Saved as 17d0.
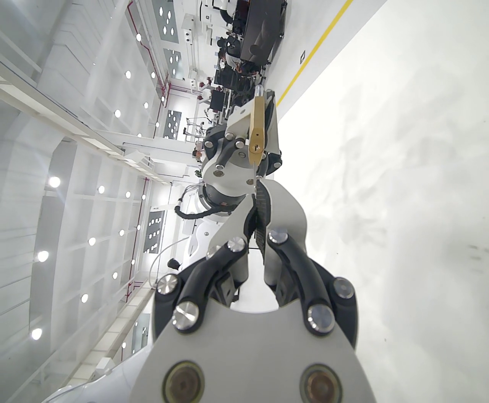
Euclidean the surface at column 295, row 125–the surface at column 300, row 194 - 215 mm.
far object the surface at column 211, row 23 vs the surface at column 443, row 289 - The surface at column 211, row 23.
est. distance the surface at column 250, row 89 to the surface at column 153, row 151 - 3006 mm.
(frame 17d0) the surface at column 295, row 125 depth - 543 mm.
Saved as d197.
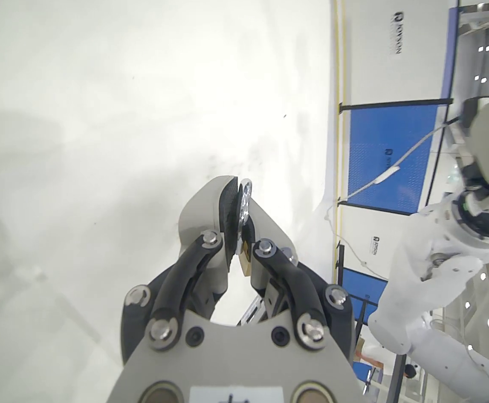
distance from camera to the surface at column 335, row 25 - 2086 mm.
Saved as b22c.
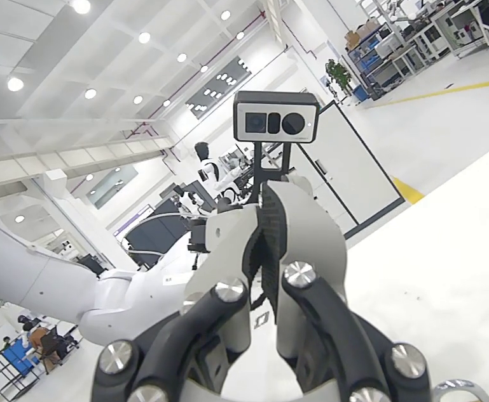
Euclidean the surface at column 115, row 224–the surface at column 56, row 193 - 1199 mm.
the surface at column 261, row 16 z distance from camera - 6034 mm.
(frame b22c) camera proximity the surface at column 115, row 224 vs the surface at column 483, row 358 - The surface at column 483, row 358.
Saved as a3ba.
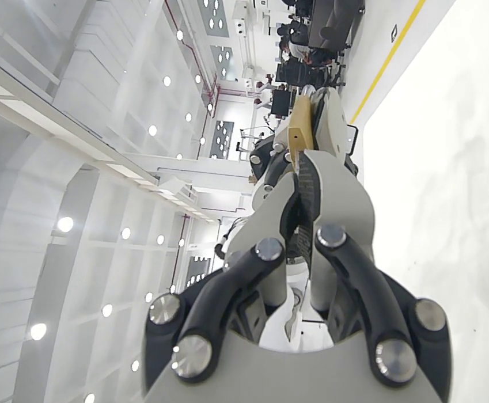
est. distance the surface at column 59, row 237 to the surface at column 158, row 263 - 2839 mm.
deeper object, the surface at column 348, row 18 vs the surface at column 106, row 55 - The surface at column 106, row 55.
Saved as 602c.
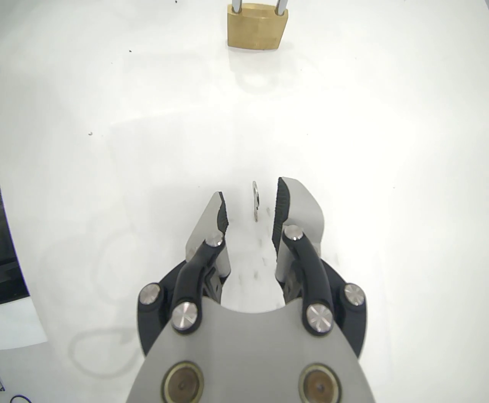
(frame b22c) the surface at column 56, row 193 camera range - 5058 mm.
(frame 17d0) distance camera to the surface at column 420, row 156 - 206 mm.
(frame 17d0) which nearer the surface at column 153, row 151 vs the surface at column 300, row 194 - The surface at column 300, row 194.
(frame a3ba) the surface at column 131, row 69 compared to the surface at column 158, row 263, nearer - The surface at column 131, row 69.
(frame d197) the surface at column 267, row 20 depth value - 229 mm.
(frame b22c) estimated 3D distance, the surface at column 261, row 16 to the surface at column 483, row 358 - 6963 mm.
